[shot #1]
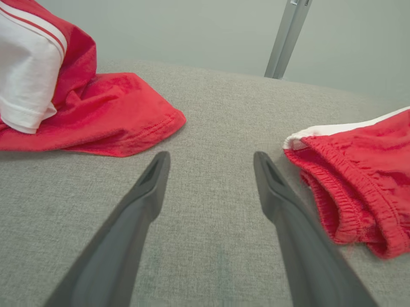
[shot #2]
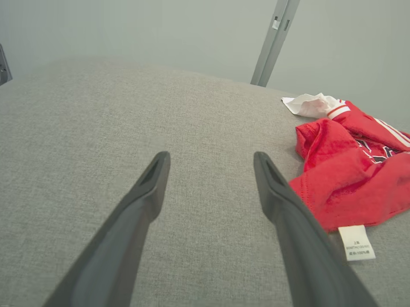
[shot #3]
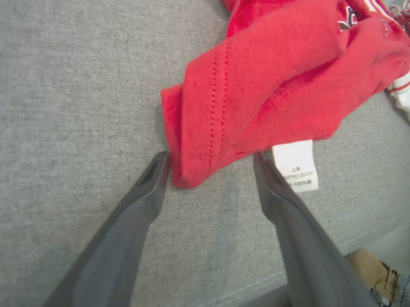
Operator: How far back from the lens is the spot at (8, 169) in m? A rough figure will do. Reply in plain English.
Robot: The spot at (8, 169) is at a depth of 0.08m.
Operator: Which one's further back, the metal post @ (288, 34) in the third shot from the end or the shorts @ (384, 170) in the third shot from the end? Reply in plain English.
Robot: Depth comparison of the metal post @ (288, 34) in the third shot from the end and the shorts @ (384, 170) in the third shot from the end: the farther is the metal post.
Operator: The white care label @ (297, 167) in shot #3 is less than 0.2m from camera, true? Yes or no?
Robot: Yes
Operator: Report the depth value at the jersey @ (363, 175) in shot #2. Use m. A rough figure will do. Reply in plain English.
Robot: The distance between the lens and the jersey @ (363, 175) in shot #2 is 0.21m.
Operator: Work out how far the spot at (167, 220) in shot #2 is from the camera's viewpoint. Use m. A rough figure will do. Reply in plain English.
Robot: The depth at the spot at (167, 220) in shot #2 is 0.19m.
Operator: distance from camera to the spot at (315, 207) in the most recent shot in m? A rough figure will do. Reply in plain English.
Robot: The spot at (315, 207) in the most recent shot lies at roughly 0.15m from the camera.
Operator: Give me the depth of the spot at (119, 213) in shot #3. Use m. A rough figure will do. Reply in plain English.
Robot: The picture puts the spot at (119, 213) in shot #3 at a depth of 0.07m.
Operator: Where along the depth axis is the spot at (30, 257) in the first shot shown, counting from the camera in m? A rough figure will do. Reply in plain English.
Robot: The depth of the spot at (30, 257) in the first shot shown is 0.14m.
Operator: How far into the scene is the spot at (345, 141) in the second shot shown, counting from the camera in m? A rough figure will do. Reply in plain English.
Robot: The depth of the spot at (345, 141) in the second shot shown is 0.24m.
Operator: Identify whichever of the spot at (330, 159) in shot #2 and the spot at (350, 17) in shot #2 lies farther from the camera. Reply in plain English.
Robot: Between the spot at (330, 159) in shot #2 and the spot at (350, 17) in shot #2, the one lying at greater depth is the spot at (350, 17) in shot #2.
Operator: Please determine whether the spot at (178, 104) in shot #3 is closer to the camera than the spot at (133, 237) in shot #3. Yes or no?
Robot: No
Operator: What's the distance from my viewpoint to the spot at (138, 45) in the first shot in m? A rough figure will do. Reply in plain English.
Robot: The depth of the spot at (138, 45) in the first shot is 0.66m.
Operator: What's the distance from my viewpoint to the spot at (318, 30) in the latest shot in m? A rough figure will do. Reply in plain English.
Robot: Seen from the camera, the spot at (318, 30) in the latest shot lies at a depth of 0.09m.
